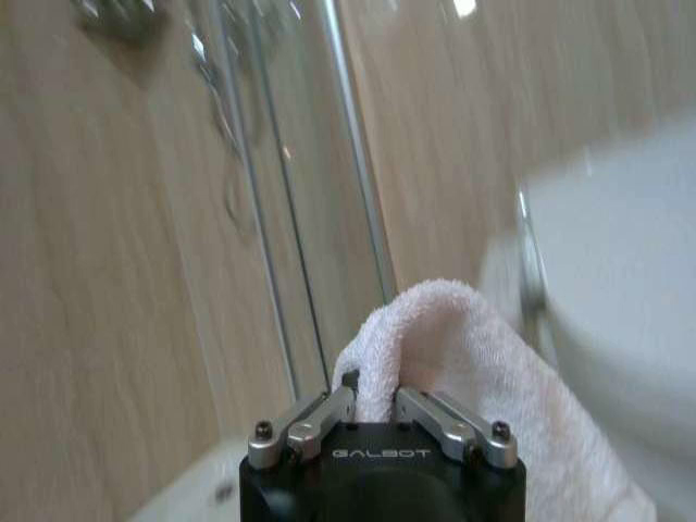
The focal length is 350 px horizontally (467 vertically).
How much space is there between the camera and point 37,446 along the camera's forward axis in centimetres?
96.9

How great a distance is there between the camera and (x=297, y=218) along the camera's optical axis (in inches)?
45.54

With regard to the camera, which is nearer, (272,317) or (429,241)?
(429,241)

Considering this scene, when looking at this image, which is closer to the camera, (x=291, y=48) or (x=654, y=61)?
(x=654, y=61)

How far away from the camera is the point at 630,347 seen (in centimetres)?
30.6

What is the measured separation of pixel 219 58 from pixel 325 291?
0.746m

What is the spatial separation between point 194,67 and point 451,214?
943 millimetres

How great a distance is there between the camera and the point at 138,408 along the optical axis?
4.010 feet

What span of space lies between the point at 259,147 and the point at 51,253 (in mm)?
680

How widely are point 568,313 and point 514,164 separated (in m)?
0.603

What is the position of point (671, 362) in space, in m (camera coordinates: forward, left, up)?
(0.277, -0.254, -0.055)

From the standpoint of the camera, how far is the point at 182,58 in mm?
1351

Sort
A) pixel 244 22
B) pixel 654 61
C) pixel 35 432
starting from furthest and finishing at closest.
pixel 244 22 > pixel 35 432 > pixel 654 61

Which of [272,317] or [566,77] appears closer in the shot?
[566,77]

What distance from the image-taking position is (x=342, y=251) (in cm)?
113.4

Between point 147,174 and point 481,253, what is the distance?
1.263 m

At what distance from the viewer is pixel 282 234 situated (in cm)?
122.9

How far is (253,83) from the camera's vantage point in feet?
4.011

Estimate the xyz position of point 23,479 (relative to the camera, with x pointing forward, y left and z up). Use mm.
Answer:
(937, 861, -415)

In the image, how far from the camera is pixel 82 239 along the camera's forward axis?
1.159 metres

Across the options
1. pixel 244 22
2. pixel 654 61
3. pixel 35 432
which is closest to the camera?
pixel 654 61

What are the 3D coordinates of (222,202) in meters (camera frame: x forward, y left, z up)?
(1.332, 0.478, 0.187)

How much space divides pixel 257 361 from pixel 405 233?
26.65 inches
